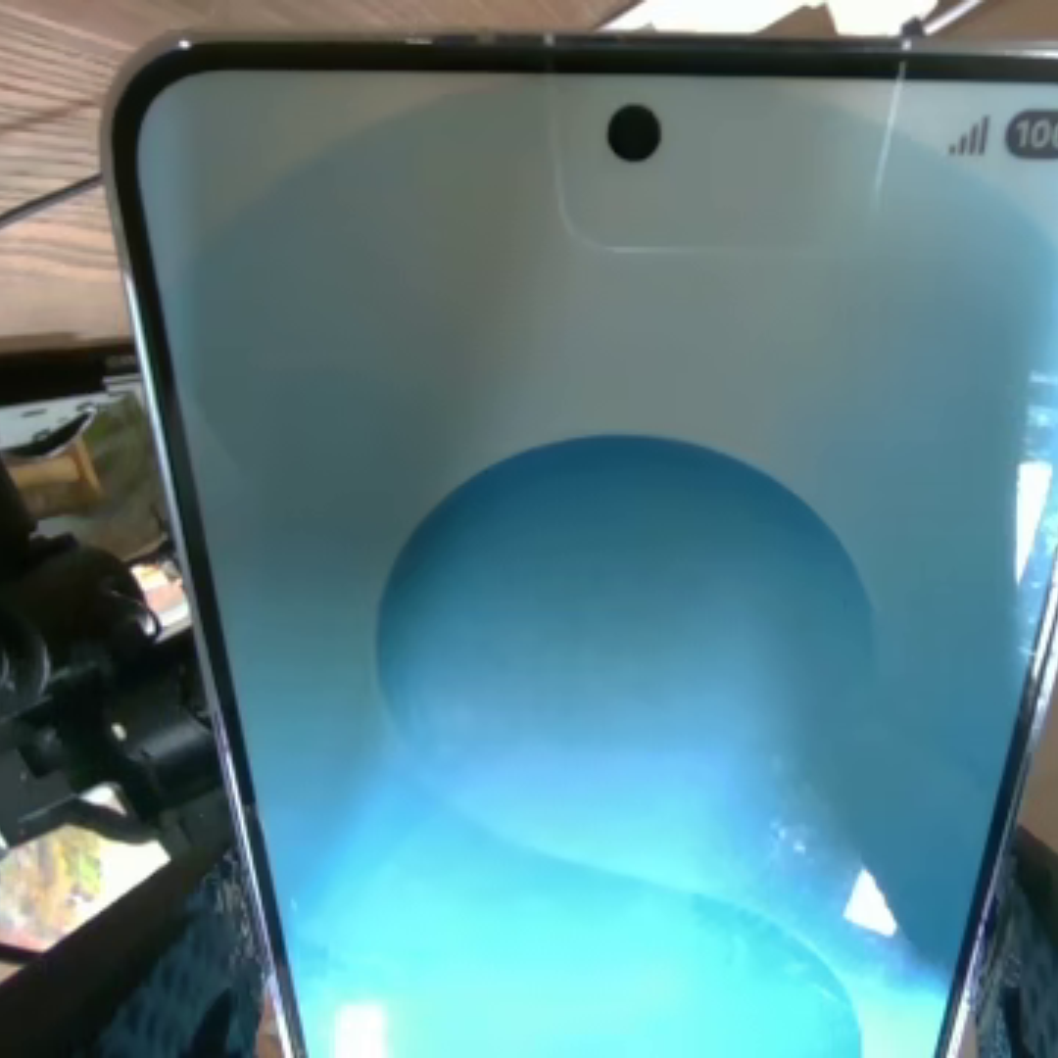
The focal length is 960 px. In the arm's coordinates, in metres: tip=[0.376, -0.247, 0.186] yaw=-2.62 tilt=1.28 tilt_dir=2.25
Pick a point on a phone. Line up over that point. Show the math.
Phone: at (639, 321)
Where the gripper would land: (621, 868)
Error right in the image: about 0.025 m
Error up in the image: about 0.021 m
Image right, in the arm's axes = (cos(yaw), sin(yaw)) = (cos(-2.62), sin(-2.62)) = (-0.867, -0.498)
Image up, in the arm's axes = (-sin(yaw), cos(yaw)) = (0.498, -0.867)
Move = error right * image right + error up * image up = 0.025 * (-0.867, -0.498) + 0.021 * (0.498, -0.867) = (-0.011, -0.031) m
New position = tip + move = (0.376, -0.247) + (-0.011, -0.031) = (0.365, -0.278) m
Length of the move = sqrt((-0.011)^2 + (-0.031)^2) = 0.033 m
Lined up to begin with (within 0.02 m)? 0.033 >= 0.02, so no
